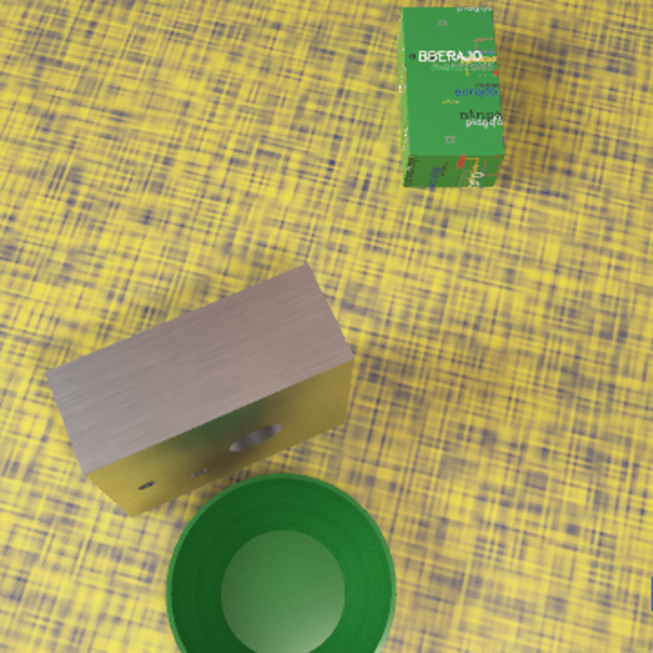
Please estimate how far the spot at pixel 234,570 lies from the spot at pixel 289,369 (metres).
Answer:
0.15
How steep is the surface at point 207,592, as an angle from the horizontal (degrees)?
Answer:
51
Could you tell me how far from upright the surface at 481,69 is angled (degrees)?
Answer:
90
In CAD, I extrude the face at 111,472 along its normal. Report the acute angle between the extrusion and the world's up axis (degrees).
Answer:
89
